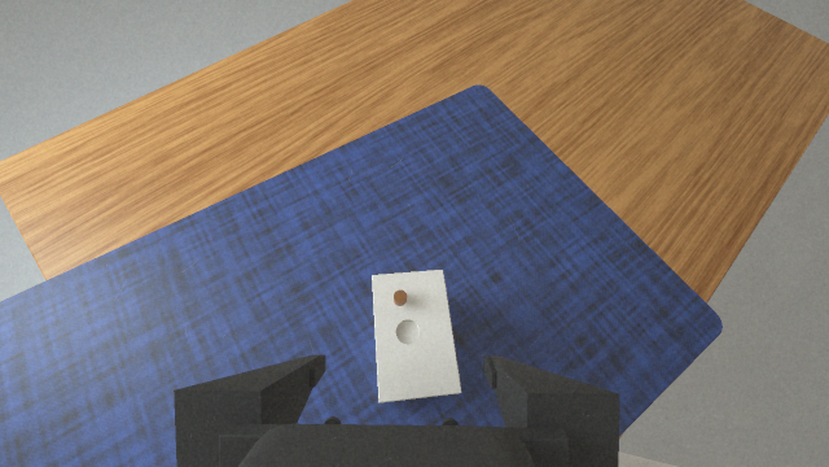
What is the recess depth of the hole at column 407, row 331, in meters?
0.004
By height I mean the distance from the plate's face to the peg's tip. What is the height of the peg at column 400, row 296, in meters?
0.007
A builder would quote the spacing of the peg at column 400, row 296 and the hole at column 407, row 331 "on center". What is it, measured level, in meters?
0.020
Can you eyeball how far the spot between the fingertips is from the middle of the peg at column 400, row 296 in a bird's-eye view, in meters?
0.040
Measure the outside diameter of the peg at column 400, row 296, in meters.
0.008
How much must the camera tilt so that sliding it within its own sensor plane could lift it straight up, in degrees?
64
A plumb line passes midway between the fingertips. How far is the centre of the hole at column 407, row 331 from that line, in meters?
0.020
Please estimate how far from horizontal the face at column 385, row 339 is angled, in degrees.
0
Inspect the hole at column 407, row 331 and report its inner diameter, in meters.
0.014
